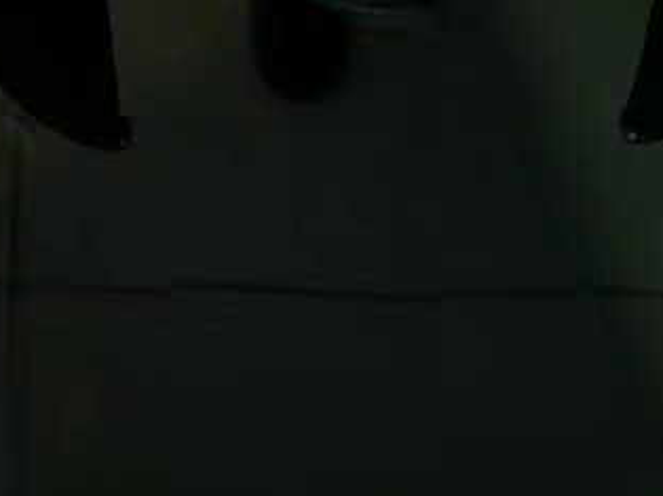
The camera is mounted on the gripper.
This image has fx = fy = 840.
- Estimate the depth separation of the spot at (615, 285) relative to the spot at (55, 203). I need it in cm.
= 9.5
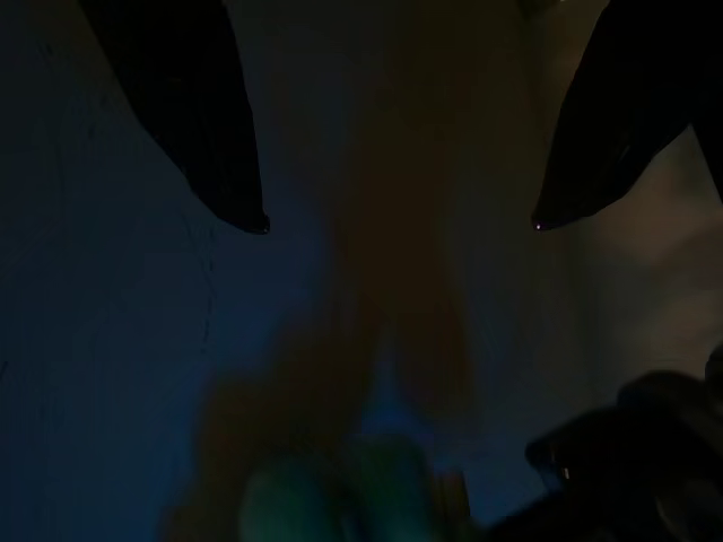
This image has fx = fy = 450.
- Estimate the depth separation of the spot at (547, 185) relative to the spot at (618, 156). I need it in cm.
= 2.0
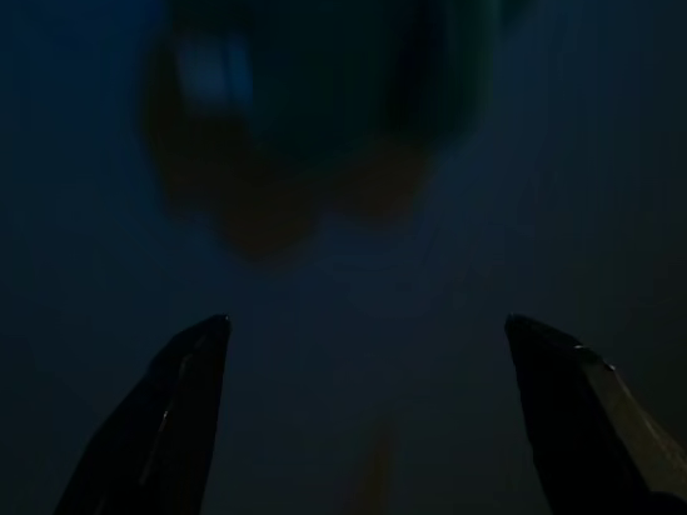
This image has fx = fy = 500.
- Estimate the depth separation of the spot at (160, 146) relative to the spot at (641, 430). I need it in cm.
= 6.0
